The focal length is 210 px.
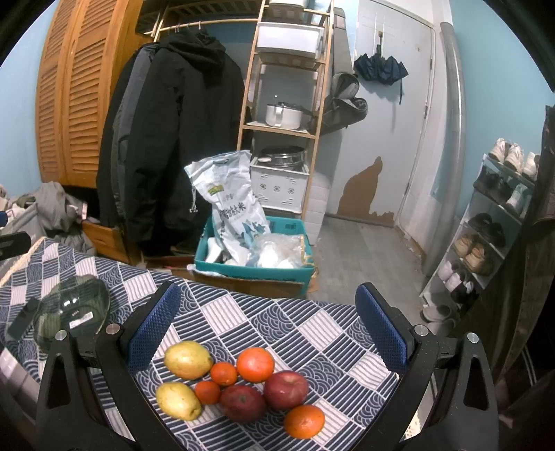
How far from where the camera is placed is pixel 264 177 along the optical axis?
77.9 centimetres

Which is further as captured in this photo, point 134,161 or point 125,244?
point 125,244

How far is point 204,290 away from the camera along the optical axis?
1.460ft

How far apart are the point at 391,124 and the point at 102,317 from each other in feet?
6.189

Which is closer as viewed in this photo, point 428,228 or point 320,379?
point 320,379

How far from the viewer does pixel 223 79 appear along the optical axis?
28.32 inches

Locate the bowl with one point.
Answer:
[72, 312]

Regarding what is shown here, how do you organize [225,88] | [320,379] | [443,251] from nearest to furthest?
[320,379], [225,88], [443,251]

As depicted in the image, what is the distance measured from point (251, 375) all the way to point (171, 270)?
2.005ft

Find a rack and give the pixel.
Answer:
(496, 215)

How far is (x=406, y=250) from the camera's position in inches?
55.56

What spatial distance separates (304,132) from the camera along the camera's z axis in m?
0.737

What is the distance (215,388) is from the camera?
257 mm

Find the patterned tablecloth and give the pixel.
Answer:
[312, 333]

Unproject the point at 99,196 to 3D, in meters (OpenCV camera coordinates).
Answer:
(-0.654, -0.106, 0.636)

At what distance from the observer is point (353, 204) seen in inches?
65.80

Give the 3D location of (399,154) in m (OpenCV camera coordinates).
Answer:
(1.044, -0.552, 1.408)

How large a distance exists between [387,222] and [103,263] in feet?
6.478

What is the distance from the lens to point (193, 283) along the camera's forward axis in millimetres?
456

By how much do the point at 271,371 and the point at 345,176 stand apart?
1525 millimetres
